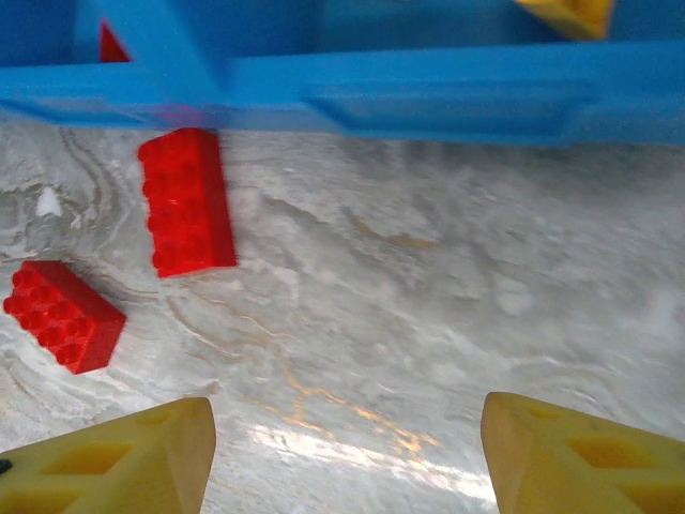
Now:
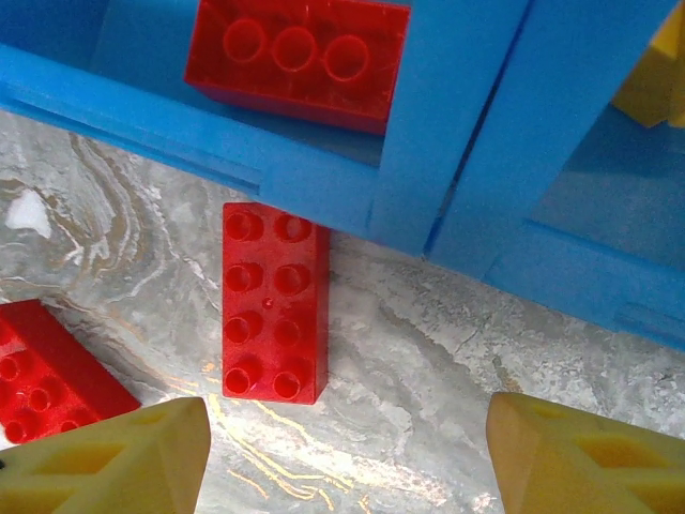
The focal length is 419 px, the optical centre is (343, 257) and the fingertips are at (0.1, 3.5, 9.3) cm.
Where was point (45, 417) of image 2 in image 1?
[64, 330]
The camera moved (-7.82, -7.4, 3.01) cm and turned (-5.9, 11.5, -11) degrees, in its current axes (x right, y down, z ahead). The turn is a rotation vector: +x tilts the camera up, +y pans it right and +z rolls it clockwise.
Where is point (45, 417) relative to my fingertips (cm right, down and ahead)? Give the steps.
In image 1: (64, 330)
Lens distortion: small
Without the rotation = (64, 330) rotated by (5.9, -11.5, 11) degrees = (-82, 223)
Disparity in y = 223 - 417 = -194 px
Pixels from centre = 223 - 257 = -34 px
Depth = (focal length · move down - pixels from centre · move ahead) / disparity = (419 · (-7.4) - (-34) · 3.01) / (-194) = (-3100.6 - (-102.34)) / (-194) = -2998.26 / (-194) = 15.5 cm
Right of the camera ≈ -11.2 cm
Down from the camera ≈ 6.0 cm
From the fingertips = (right, down, depth) - fingertips = (-11.2, 6.0, 15.5) - (0.1, 3.5, 9.3) = (-11.3, 2.5, 6.2) cm
Between the fingers? no
